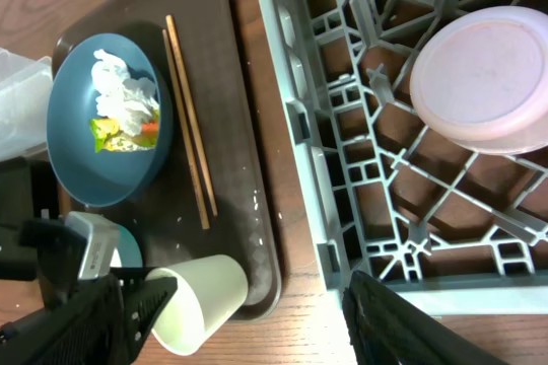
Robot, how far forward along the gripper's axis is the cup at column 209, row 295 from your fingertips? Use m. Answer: 0.142 m
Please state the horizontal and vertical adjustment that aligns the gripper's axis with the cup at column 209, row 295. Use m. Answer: Left: 0.017 m; down: 0.133 m
